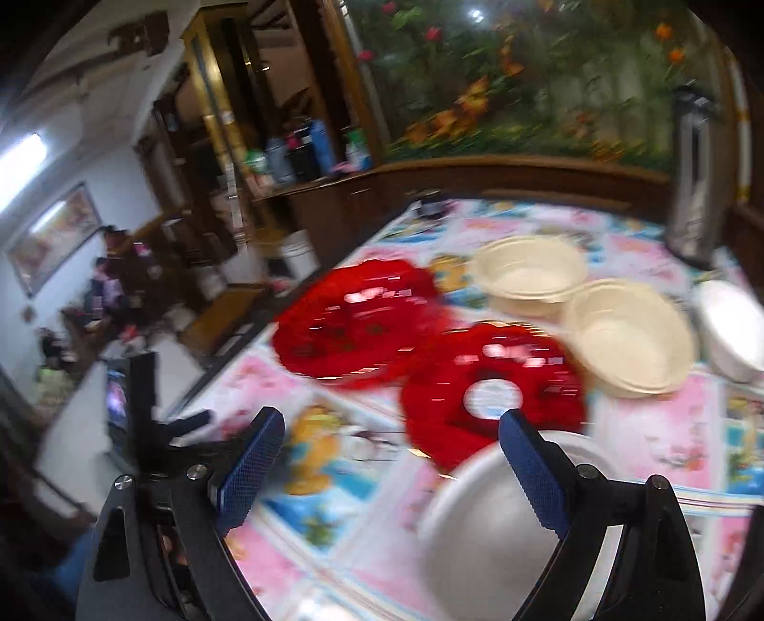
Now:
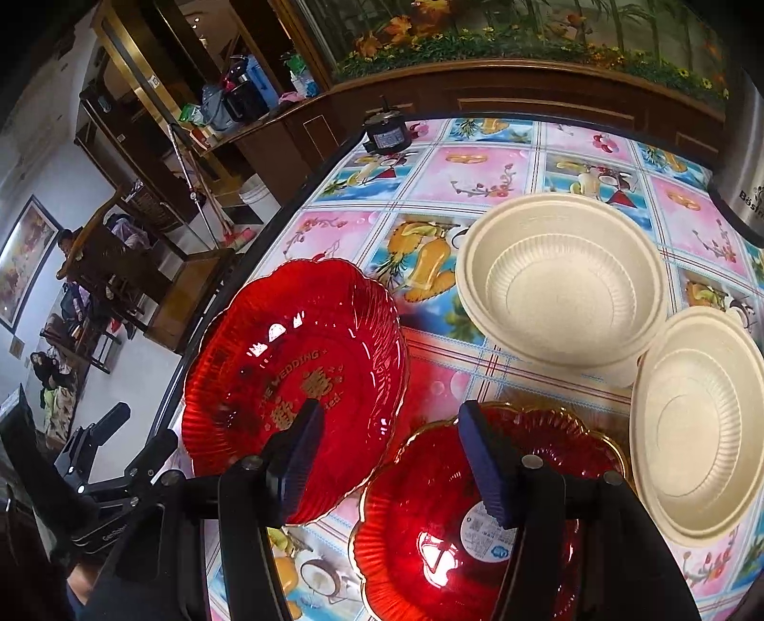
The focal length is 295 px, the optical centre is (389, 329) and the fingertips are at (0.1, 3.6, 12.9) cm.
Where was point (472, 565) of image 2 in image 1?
[475, 422]
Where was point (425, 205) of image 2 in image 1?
[454, 248]
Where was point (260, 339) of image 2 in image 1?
[342, 300]
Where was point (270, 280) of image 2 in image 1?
[354, 267]
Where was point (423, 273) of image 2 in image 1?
[451, 279]
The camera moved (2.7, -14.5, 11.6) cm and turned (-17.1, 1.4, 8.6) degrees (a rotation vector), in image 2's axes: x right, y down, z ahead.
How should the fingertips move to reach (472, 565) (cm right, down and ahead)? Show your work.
Match in image 1: (475, 422)
Lens distortion: too large to triangulate
Depth by eye ≈ 12.9 cm
Right of the camera ≈ 5.0 cm
Down from the camera ≈ 14.2 cm
Offset = (right, down, depth) - fingertips = (5.0, 14.2, 12.9) - (0.1, 3.6, 12.9) = (4.9, 10.6, 0.0) cm
Between the fingers? no
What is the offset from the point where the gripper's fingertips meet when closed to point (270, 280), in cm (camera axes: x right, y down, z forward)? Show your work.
Match in image 1: (354, 267)
Lens distortion: small
With the camera's turn undone = (354, 267) rotated by (17.1, -1.4, -8.6) degrees = (325, 173)
Shift in y = 173 - 280 = -107 px
Pixels from centre = 173 - 329 = -156 px
Depth = (focal length · move down - pixels from centre · move ahead) / shift = (295 · (-14.5) - (-156) · 11.6) / (-107) = (-4277.5 - (-1809.6)) / (-107) = -2467.9 / (-107) = 23.1 cm
Right of the camera ≈ -10.1 cm
Down from the camera ≈ -4.1 cm
Offset = (right, down, depth) - fingertips = (-10.1, -4.1, 23.1) - (0.1, 3.6, 12.9) = (-10.2, -7.7, 10.2) cm
Between the fingers? no
